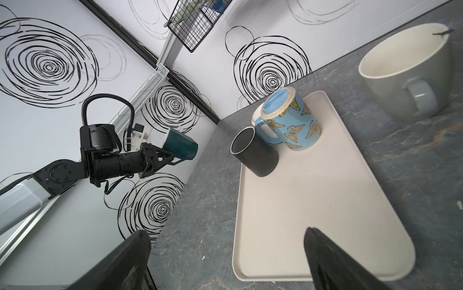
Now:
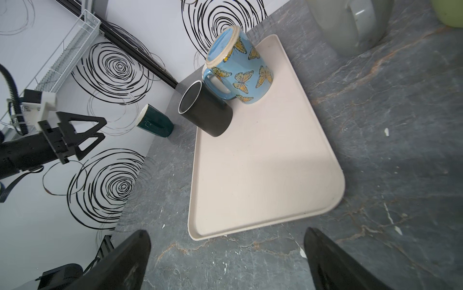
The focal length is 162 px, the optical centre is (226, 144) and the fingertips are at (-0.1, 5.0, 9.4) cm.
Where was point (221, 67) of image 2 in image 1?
[276, 120]
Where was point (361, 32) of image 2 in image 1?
[422, 110]
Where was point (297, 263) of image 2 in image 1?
out of view
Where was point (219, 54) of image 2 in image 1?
[275, 110]
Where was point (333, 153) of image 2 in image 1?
[397, 217]
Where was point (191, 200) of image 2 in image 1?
[236, 237]
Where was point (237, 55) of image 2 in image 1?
[292, 112]
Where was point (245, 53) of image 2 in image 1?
[299, 110]
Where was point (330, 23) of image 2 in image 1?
[384, 92]
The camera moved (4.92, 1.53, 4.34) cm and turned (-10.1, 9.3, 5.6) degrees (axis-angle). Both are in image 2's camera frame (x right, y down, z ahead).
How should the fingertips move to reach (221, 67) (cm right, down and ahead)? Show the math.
Match in image 1: (276, 120)
Lens distortion: small
With the camera's turn undone = (276, 120) rotated by (10.1, -9.3, -5.6) degrees = (246, 87)
Parallax in x = 246 - 221 = 25 px
Pixels from centre = 246 - 226 = 20 px
Depth = (focal length * move right - pixels from centre * move ahead) / parallax = (162 * 4.92 - 20 * 4.34) / 25 = (797.04 - 86.8) / 25 = 710.24 / 25 = 28.4 cm
Right of the camera: about -0.9 cm
Down from the camera: about -12.7 cm
From the fingertips = (right, down, depth) - fingertips = (-0.9, -12.7, 28.4) - (-0.1, 5.0, 9.4) = (-0.8, -17.7, 19.0) cm
Would the fingertips close on that exact spot? no
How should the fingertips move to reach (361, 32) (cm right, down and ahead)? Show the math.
Match in image 1: (422, 110)
Lens distortion: small, but non-square pixels can throw off triangulation
Depth: about 16.4 cm
Right of the camera: about 13.7 cm
Down from the camera: about -10.7 cm
From the fingertips = (right, down, depth) - fingertips = (13.7, -10.7, 16.4) - (-0.1, 5.0, 9.4) = (13.8, -15.7, 7.0) cm
Would the fingertips close on that exact spot? no
